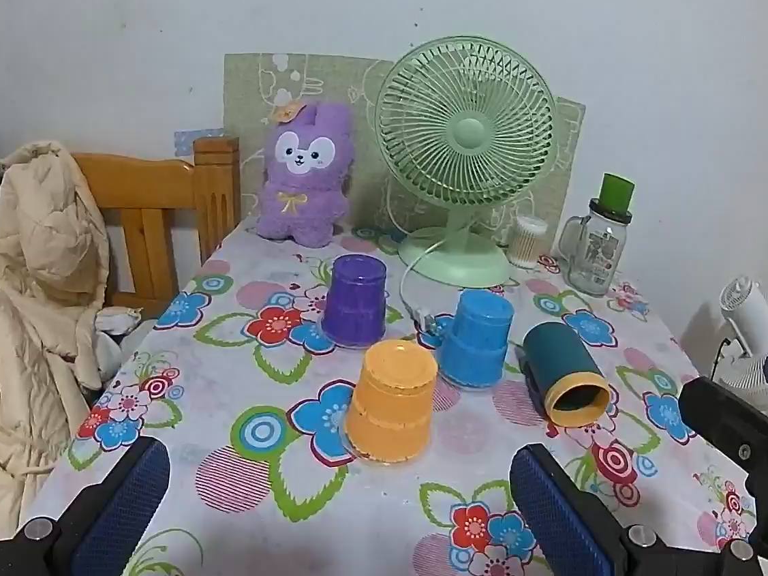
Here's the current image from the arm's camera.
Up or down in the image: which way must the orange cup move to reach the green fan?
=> up
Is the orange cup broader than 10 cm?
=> no
